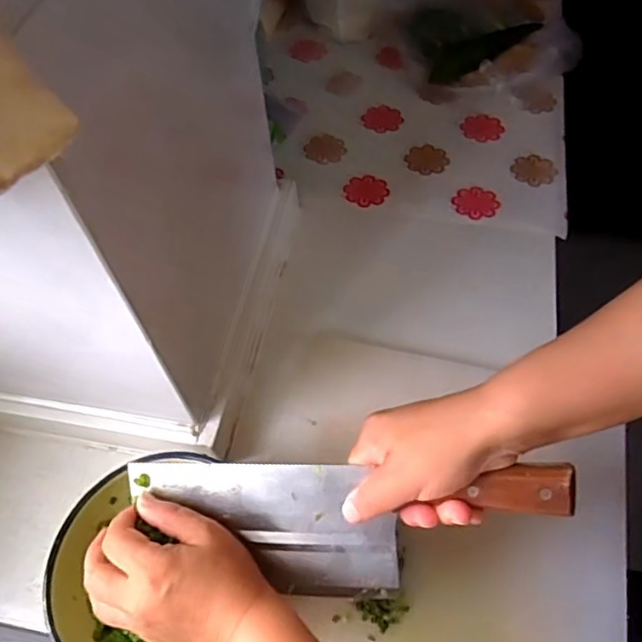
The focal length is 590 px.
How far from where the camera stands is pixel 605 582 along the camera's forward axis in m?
0.481

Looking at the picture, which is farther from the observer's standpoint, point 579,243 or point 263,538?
point 579,243

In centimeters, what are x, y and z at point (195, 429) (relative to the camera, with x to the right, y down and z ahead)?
(-11.1, 9.6, 52.5)

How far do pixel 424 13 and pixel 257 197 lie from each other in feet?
1.117

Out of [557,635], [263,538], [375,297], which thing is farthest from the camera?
[375,297]

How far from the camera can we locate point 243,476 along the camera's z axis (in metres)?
0.399

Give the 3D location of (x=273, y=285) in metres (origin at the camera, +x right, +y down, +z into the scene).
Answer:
(-0.053, -0.039, 0.660)

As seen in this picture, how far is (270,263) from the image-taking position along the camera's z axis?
67.0cm

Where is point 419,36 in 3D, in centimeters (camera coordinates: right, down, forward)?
(12.9, -37.5, 78.1)

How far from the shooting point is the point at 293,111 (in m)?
0.783

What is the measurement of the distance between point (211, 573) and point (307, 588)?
0.237 feet

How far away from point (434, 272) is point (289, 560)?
1.223 feet

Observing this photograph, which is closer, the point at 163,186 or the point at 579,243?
the point at 163,186

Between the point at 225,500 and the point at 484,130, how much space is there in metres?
0.583

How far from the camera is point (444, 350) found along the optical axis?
60.2 centimetres

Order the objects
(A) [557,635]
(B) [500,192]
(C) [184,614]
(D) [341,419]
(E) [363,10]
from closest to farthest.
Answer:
(C) [184,614]
(A) [557,635]
(D) [341,419]
(B) [500,192]
(E) [363,10]

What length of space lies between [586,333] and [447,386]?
25.3cm

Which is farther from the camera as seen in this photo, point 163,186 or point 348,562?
point 163,186

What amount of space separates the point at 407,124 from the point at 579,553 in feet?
1.777

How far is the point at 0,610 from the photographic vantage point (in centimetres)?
49.8

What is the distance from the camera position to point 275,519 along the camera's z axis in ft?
1.313

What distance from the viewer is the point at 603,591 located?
0.478 metres

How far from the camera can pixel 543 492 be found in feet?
1.141
